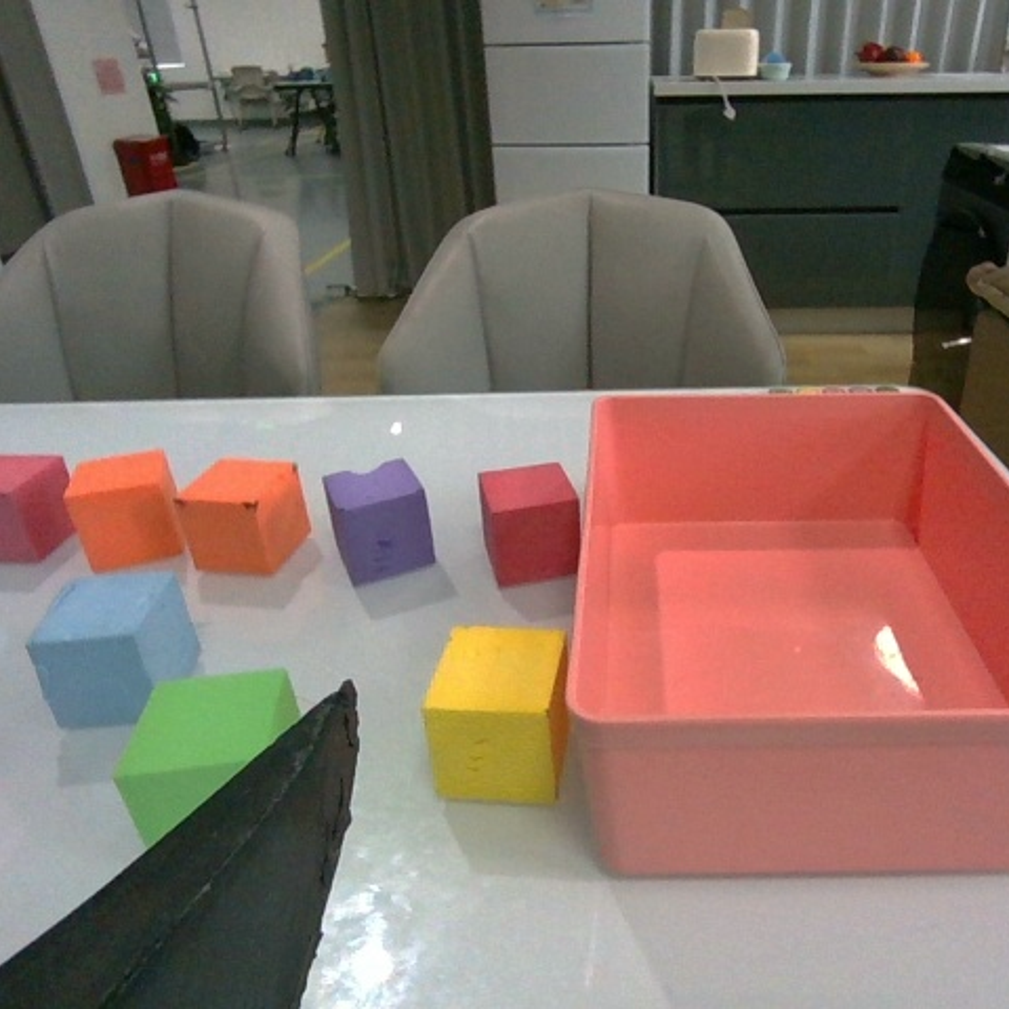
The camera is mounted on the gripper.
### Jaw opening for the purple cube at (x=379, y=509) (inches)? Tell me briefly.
From the image, the width of the purple cube at (x=379, y=509) is estimated at 2.4 inches.

